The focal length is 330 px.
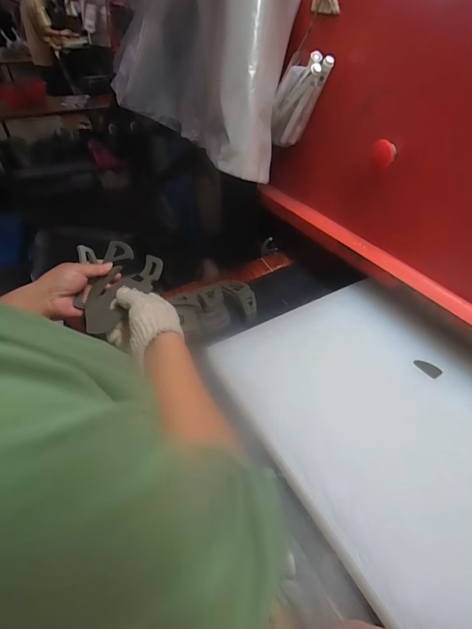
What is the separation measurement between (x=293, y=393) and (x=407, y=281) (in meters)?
0.257

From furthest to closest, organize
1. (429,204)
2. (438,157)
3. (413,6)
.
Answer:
(429,204) > (438,157) > (413,6)

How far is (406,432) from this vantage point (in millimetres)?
489

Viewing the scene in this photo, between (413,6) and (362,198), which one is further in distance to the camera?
(362,198)

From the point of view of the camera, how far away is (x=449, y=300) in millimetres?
475

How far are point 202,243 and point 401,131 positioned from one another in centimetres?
147.4

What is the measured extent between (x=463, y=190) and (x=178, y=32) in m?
0.499

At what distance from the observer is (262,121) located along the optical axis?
528 mm

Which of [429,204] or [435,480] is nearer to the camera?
[435,480]

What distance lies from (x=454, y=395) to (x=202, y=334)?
38.4cm

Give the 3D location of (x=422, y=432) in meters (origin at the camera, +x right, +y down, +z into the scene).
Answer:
(0.268, 0.170, 0.475)

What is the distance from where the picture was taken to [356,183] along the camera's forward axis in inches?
22.96

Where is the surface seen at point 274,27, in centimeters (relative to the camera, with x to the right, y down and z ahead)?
(5.5, -41.2, 48.5)

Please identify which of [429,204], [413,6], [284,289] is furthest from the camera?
[284,289]

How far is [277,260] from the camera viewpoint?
0.771 meters

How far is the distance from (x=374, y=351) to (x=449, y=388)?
0.367 ft

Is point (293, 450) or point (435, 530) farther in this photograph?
point (293, 450)

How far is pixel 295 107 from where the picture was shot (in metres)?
0.550

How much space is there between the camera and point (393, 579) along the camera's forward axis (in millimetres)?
440

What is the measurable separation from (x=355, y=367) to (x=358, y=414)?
2.91 inches

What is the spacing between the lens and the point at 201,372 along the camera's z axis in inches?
21.62

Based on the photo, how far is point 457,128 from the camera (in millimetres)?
461

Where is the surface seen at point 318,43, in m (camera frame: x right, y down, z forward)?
(0.128, -0.416, 0.519)
